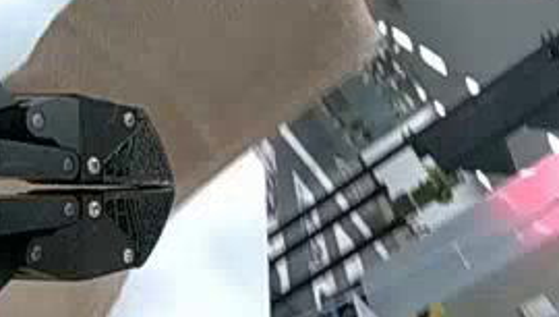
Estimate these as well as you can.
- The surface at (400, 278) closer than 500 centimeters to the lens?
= yep
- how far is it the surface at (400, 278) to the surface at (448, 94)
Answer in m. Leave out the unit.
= 4.887
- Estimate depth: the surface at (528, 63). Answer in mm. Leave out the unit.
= 1944
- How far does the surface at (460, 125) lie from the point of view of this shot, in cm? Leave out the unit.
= 202.6
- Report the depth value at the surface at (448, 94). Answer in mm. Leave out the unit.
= 6611
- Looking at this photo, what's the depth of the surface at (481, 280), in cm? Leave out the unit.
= 218.2
